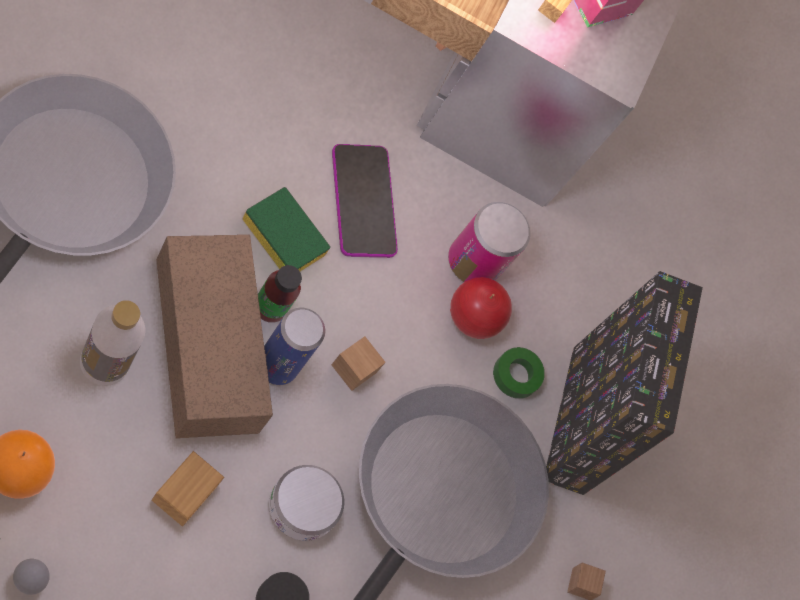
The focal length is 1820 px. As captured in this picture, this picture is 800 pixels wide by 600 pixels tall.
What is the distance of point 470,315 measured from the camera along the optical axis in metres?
2.24

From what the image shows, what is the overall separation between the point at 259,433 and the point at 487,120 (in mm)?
489

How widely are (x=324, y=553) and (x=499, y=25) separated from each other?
654mm

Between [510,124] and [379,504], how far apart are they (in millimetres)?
502

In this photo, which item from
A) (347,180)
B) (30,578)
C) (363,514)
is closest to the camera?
(30,578)

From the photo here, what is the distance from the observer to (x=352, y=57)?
239.7 centimetres

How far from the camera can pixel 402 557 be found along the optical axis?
212.1 centimetres

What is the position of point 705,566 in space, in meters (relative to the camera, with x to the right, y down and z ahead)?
(0.384, 0.335, 2.281)

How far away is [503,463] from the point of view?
2246 mm

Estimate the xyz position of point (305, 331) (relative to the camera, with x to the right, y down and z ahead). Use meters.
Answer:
(-0.109, 0.036, 2.088)

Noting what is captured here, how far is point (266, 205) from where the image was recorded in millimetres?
2251

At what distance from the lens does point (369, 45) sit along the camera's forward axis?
241.2 centimetres

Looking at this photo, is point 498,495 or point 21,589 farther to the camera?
point 498,495

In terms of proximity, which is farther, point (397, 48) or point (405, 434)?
point (397, 48)

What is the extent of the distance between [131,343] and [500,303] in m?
0.48

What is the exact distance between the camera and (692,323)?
208.7 centimetres

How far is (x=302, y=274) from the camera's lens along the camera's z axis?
2262mm
